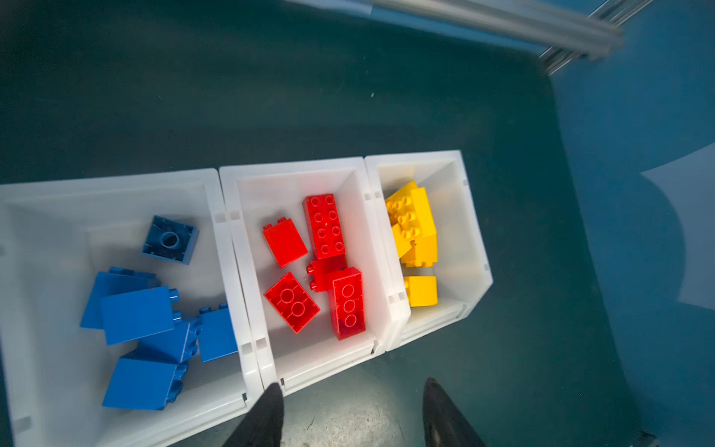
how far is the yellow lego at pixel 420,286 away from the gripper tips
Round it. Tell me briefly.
About 20 cm from the yellow lego at pixel 420,286.
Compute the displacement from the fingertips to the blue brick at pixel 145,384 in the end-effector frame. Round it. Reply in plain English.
15 cm to the left, 9 cm down and 6 cm forward to reach the blue brick at pixel 145,384.
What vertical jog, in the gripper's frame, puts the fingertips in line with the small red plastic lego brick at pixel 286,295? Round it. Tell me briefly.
Go 7 cm down.
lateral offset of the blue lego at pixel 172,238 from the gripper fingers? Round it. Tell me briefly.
Should be 15 cm to the left.
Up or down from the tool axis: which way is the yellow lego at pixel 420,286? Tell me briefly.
The gripper should go down.
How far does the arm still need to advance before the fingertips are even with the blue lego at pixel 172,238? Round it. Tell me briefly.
13 cm or so.
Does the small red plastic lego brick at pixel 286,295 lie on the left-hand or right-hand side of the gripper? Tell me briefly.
Pretty sure it's left.
